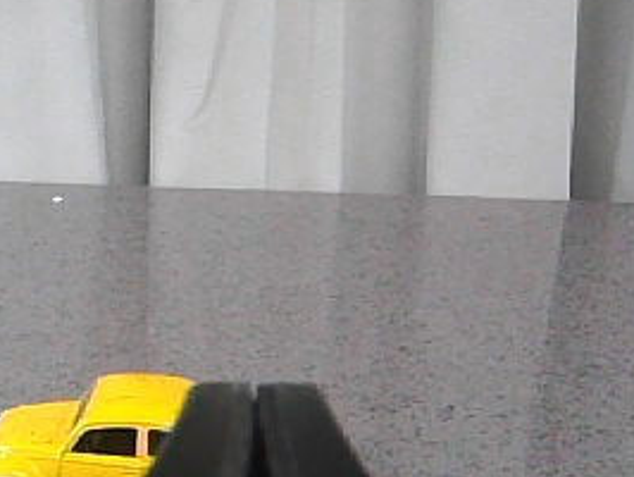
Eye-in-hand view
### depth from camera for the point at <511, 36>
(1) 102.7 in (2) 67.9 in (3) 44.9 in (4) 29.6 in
4

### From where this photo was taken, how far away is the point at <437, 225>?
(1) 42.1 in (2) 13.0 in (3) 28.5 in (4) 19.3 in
3

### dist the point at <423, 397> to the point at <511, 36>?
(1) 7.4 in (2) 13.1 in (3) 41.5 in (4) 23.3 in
2

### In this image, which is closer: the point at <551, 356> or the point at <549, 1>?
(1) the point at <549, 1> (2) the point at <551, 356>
2

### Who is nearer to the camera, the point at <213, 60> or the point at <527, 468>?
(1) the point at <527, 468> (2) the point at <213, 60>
1

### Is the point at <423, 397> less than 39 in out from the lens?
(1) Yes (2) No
1

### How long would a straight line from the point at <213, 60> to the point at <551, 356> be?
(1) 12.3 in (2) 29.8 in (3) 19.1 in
1

